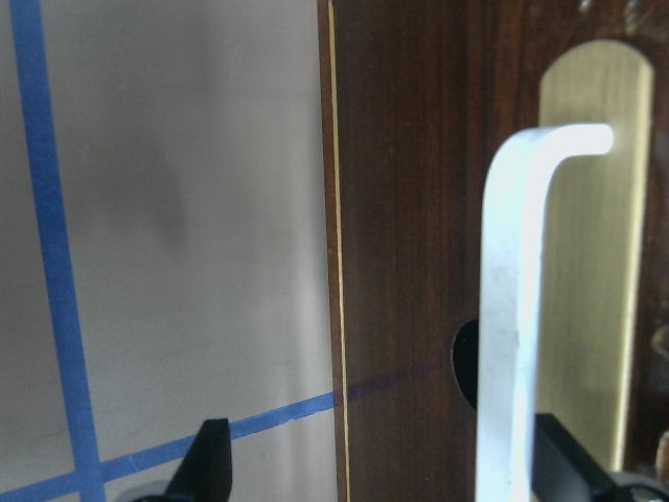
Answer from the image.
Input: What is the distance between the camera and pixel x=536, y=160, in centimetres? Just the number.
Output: 11.1
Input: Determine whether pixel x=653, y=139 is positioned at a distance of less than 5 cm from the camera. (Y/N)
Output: N
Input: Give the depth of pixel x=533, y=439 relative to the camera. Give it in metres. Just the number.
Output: 0.135
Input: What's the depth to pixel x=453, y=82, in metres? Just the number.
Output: 0.173
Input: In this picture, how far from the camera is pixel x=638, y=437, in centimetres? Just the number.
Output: 12.5
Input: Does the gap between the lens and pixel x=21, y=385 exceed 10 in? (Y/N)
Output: N
